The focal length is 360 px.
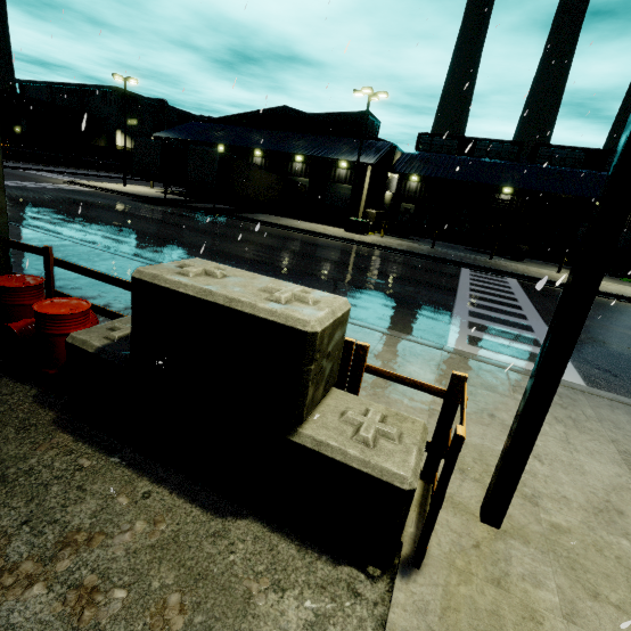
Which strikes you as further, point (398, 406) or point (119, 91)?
point (119, 91)

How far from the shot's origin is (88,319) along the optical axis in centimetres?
466

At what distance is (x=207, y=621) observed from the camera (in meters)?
2.61

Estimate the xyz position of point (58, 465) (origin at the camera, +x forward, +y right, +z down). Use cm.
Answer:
(359, -254, 147)

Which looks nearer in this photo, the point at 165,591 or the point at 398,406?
the point at 165,591

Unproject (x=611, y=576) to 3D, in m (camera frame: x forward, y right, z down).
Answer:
(3.37, 2.58, 2.28)

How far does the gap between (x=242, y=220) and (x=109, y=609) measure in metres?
25.6

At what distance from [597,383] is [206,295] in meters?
8.88

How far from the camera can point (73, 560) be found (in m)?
2.81

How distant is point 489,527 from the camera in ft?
11.9

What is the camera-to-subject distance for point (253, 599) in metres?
2.79

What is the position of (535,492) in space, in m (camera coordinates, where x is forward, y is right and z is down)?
(4.21, 2.44, 1.95)

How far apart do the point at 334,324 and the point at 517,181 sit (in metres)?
36.3

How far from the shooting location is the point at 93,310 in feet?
18.4

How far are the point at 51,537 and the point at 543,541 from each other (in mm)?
4337

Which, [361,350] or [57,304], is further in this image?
[57,304]

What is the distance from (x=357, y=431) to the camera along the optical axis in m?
3.28

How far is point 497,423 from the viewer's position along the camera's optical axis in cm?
545

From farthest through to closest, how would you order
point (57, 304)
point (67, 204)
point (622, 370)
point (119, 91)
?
point (119, 91) > point (67, 204) > point (622, 370) > point (57, 304)

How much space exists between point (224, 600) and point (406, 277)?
14587mm

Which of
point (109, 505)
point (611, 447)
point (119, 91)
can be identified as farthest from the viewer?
point (119, 91)

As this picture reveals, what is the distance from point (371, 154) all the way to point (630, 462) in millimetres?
30786

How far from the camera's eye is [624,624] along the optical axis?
199 centimetres
